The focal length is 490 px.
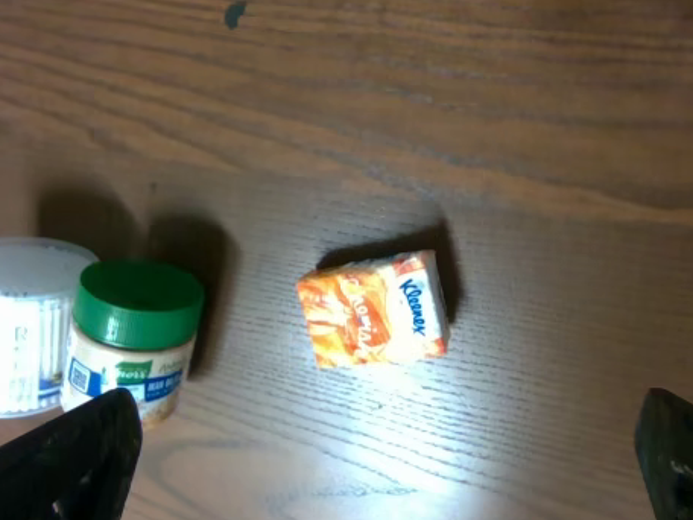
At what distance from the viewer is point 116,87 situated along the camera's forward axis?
0.986 feet

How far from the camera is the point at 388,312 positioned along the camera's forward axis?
24.7 centimetres

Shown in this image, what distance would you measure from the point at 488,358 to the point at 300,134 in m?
0.161

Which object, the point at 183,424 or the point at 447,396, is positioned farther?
the point at 183,424

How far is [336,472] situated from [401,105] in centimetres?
22.9

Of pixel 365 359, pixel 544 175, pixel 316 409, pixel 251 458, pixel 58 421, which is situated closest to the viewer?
pixel 58 421

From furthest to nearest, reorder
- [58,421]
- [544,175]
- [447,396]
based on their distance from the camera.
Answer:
1. [447,396]
2. [544,175]
3. [58,421]

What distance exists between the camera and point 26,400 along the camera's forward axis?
0.301 m

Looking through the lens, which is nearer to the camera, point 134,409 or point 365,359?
point 134,409

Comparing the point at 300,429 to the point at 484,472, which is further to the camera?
the point at 300,429

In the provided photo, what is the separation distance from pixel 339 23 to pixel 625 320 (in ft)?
0.693

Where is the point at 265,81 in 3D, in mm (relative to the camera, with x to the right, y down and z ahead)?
(-44, -98, 271)

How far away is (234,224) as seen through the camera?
29.8 cm

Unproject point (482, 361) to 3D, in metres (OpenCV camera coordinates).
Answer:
(0.076, 0.056, 0.272)

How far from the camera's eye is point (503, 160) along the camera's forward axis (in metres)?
0.242

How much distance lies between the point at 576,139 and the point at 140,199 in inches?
9.99

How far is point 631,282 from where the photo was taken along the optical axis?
9.33 inches

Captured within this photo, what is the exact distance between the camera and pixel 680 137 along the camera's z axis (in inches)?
8.49

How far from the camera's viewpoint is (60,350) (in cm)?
29.7

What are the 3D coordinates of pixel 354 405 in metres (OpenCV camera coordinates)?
(0.006, 0.089, 0.304)

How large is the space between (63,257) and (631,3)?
0.341 metres

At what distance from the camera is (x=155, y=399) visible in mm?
284

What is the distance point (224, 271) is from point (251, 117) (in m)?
0.094
